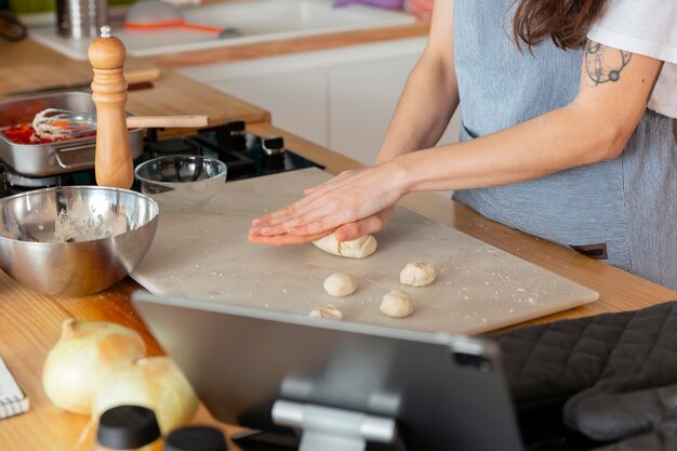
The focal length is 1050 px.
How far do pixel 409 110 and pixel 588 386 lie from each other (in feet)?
2.65

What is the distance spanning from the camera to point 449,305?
118 cm

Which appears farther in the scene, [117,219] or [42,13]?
[42,13]

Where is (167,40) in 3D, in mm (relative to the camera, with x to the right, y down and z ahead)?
(-454, -490, 2770)

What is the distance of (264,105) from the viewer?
272cm

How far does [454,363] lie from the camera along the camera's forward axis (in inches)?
28.2

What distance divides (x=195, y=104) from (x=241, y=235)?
26.6 inches

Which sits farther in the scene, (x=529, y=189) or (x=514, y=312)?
(x=529, y=189)

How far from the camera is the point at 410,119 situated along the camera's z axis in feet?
5.41

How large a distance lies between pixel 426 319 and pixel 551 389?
254 mm

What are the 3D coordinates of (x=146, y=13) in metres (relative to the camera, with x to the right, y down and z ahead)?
(-0.53, -0.59, 2.90)

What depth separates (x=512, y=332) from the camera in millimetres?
1006

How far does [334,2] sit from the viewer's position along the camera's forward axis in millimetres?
3191

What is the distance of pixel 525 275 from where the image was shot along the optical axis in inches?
50.1

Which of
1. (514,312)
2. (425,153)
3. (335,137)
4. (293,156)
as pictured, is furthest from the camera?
(335,137)

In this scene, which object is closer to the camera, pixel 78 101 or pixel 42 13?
pixel 78 101

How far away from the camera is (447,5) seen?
166 cm

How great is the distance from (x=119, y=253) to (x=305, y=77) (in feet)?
5.35

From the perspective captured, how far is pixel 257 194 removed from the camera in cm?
157

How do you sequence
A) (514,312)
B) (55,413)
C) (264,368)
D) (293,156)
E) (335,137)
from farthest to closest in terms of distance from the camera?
(335,137) > (293,156) > (514,312) > (55,413) > (264,368)

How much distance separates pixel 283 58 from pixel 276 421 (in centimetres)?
198

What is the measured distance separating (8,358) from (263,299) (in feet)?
0.94

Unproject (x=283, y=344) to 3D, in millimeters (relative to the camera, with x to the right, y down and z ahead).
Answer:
(-41, 90, 787)
